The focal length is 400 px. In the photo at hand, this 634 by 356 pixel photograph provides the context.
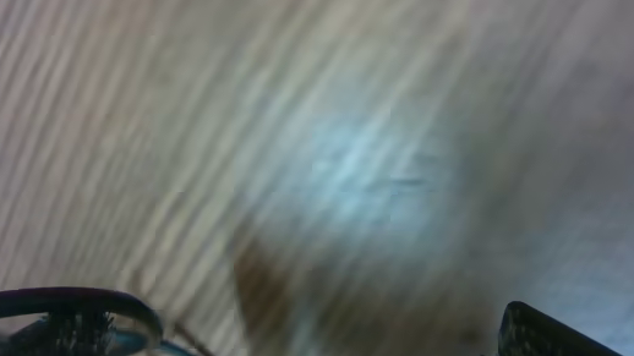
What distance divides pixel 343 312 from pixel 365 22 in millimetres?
96

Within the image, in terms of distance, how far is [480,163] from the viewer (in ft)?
0.39

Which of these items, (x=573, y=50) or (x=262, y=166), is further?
(x=262, y=166)

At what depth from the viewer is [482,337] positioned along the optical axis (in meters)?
0.12

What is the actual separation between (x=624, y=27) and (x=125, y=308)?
0.19m

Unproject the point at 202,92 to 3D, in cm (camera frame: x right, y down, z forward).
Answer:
(-4.3, -3.2, 14.8)

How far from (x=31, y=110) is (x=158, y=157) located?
7.3 cm

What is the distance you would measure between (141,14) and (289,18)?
0.211ft

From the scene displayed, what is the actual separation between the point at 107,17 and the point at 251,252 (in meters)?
0.11

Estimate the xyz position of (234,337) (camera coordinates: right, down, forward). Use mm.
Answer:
(-30, 59, 146)

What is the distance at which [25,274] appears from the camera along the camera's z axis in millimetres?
177

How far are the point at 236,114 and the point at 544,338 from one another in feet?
0.37

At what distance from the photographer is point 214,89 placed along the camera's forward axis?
147 millimetres

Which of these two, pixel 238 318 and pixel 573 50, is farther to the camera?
pixel 238 318

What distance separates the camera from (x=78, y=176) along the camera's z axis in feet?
0.55

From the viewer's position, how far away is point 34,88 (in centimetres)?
17.4

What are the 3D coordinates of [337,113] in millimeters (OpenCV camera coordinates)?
(7, -22, 133)

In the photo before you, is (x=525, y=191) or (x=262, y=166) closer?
(x=525, y=191)

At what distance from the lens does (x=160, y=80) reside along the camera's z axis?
6.05 inches

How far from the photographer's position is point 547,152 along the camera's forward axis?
115 mm

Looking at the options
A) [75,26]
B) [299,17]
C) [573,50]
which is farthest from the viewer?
[75,26]

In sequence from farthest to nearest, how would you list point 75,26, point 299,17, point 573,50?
1. point 75,26
2. point 299,17
3. point 573,50

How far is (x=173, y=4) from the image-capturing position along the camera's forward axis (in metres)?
0.15
